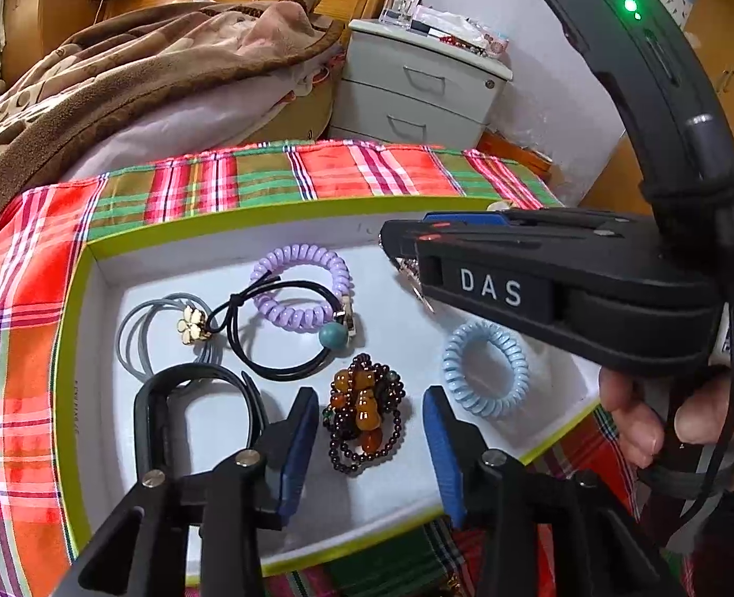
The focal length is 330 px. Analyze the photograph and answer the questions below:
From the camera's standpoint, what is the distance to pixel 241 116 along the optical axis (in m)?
0.430

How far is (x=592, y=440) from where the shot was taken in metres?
0.151

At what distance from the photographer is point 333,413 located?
4.64 inches

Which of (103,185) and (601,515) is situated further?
(103,185)

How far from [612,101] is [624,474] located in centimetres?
133.9

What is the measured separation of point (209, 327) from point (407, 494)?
110mm

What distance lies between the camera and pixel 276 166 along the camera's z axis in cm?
22.4

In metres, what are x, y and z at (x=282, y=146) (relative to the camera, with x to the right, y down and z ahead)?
(-0.070, -0.127, 0.244)

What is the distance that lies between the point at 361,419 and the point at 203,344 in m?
0.078

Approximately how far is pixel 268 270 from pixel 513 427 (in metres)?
0.147

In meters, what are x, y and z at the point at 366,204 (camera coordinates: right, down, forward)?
(0.000, -0.053, 0.179)

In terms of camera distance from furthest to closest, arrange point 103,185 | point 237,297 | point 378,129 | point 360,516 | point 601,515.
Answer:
point 378,129 → point 103,185 → point 237,297 → point 360,516 → point 601,515

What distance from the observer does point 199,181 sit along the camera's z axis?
201 mm

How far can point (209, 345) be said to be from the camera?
13.3cm

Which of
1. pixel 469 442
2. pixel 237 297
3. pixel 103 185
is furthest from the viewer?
pixel 103 185

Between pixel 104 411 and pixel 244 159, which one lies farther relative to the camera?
pixel 244 159

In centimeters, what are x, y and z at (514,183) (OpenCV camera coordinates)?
(15.9, -12.6, 31.1)

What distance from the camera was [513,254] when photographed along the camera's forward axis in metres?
0.067

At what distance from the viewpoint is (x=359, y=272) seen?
18.2cm

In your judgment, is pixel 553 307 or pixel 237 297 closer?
pixel 553 307

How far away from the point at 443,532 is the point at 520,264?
4.61 inches

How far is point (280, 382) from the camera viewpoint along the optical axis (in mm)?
134

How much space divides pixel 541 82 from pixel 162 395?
133.2 cm
